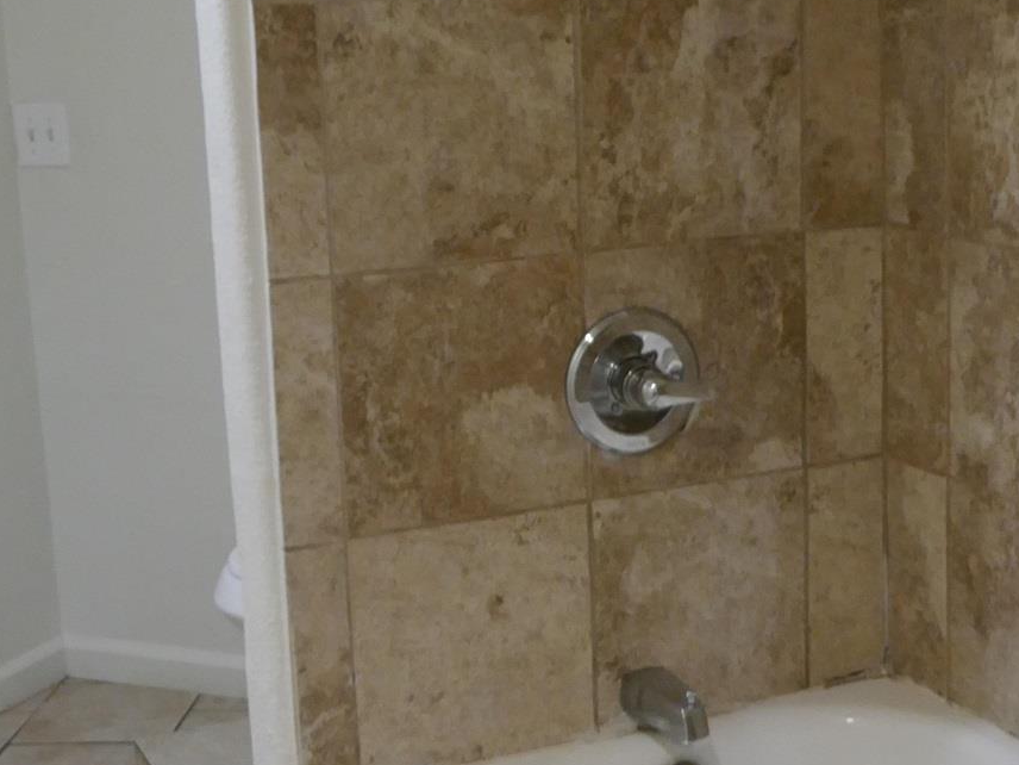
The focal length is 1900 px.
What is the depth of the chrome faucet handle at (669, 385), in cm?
227.6
